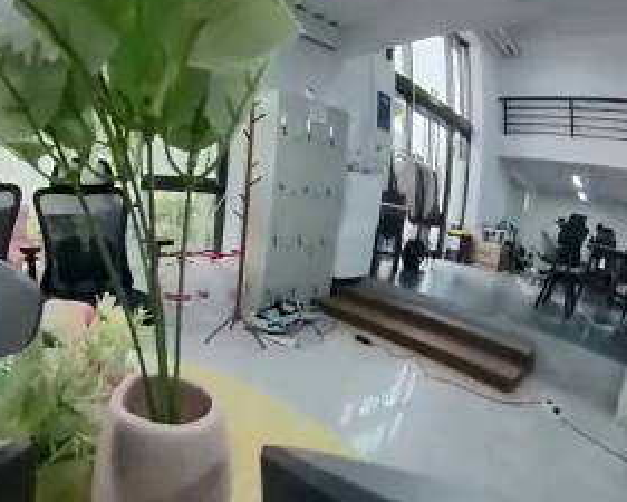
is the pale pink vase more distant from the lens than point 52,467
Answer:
No
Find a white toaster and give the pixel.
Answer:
I don't see a white toaster.
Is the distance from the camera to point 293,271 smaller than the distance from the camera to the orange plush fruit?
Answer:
This photo doesn't show any orange plush fruit.
